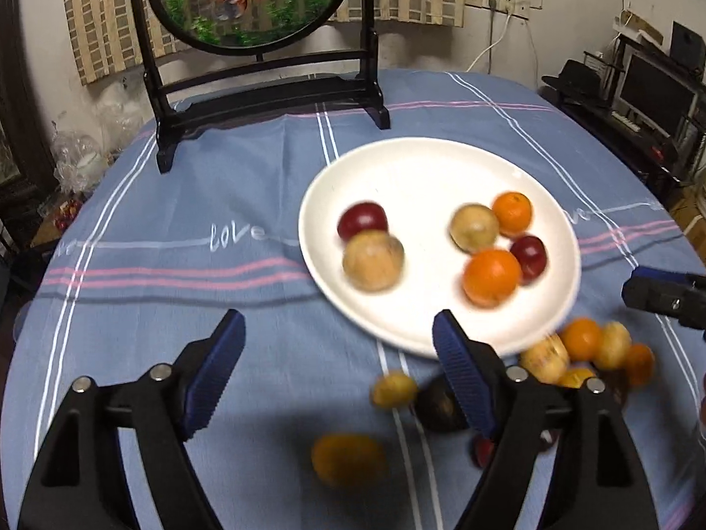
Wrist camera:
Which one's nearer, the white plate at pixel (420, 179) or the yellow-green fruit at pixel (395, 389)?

the yellow-green fruit

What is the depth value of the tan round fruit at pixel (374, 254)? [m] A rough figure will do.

0.21 m

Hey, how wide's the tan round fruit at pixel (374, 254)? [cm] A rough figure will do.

4 cm

